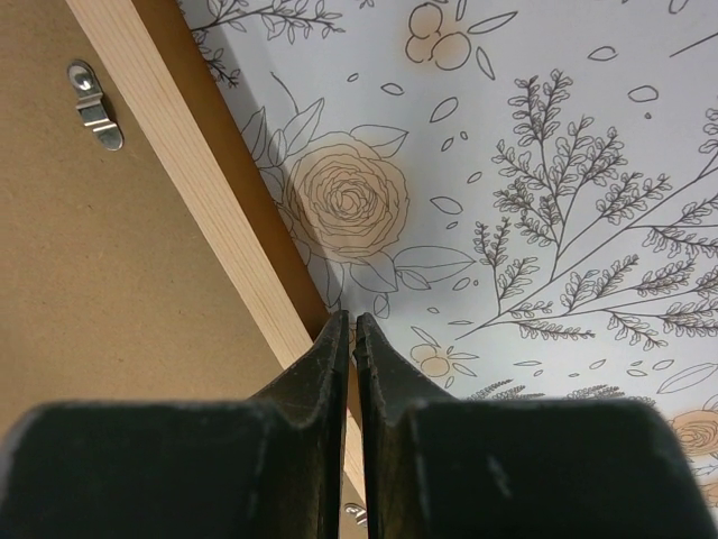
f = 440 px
Query: Point [674, 54] — depth? Reply in plain English.
Result: The depth of point [674, 54] is 0.106 m.
Query: distance camera point [88, 322]
Reply in plain English.
Result: Point [88, 322] is at a depth of 0.167 m.
Query: does point [241, 118] sit further than 0.2 m away from the lens
True or false?
Result: false
Query: i need the depth for point [500, 266]
Reply in plain English.
Result: From the viewpoint of this photo, point [500, 266] is 0.141 m away.
